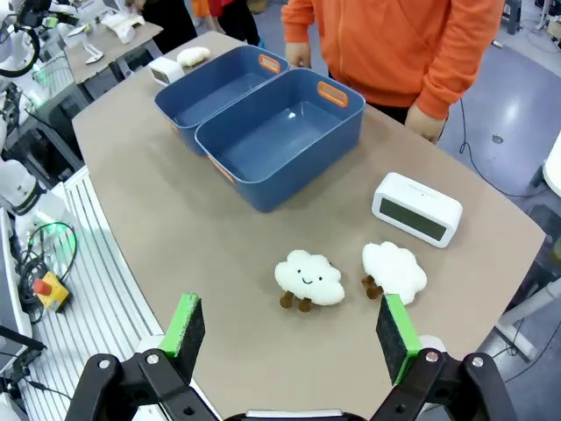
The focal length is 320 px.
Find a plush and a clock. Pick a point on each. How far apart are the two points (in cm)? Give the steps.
Plush: pixel (307, 276), depth: about 43.3 cm
Clock: pixel (427, 214), depth: about 42.6 cm
Difference across the image: about 19.5 cm
Depth difference = 43.3 - 42.6 = 0.7 cm
Distance = sqrt(difference across the image^2 + depth difference^2) = sqrt(19.5^2 + 0.7^2) = 19.5 cm
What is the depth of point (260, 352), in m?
0.43
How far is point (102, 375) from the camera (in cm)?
7.9
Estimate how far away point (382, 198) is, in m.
0.47
